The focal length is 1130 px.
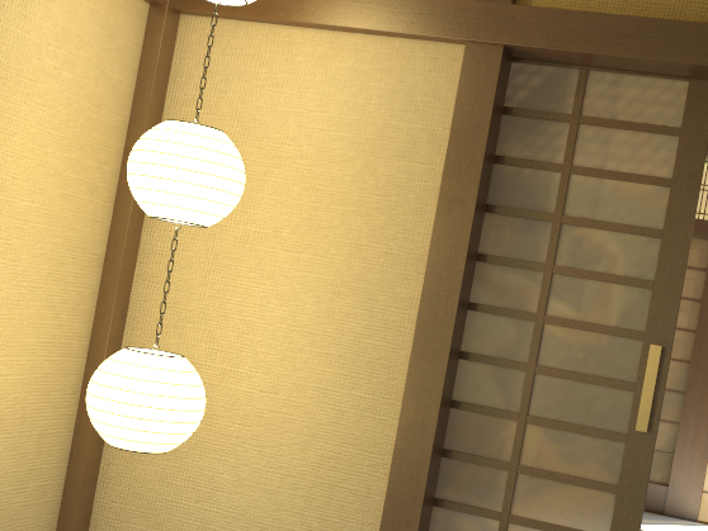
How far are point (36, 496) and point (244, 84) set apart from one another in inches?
66.6

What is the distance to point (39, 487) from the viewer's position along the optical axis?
13.7 feet

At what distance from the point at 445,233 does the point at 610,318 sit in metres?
0.65

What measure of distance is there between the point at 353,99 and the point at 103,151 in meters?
0.93

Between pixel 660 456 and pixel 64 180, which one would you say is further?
pixel 660 456

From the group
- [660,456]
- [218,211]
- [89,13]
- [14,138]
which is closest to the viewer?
[218,211]

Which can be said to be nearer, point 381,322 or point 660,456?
point 381,322

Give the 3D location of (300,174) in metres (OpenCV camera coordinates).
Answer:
(-0.19, -0.33, 4.19)

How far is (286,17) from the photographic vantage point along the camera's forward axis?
4189 mm

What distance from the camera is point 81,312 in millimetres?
4248

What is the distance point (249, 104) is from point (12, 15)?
0.93 metres

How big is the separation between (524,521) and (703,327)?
5.22 meters

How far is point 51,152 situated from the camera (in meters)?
3.95

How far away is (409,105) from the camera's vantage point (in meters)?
4.07

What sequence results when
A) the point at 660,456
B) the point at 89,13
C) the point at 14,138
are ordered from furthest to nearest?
the point at 660,456 → the point at 89,13 → the point at 14,138

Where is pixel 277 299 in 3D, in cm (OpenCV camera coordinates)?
(-28, 13, 418)

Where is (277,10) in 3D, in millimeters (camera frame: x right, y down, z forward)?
(-276, -932, 4205)

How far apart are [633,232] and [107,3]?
2025 mm

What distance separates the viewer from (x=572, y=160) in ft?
13.0

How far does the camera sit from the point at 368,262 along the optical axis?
160 inches

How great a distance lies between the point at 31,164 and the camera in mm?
3862

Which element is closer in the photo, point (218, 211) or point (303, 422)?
point (218, 211)

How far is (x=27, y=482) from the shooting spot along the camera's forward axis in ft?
13.4
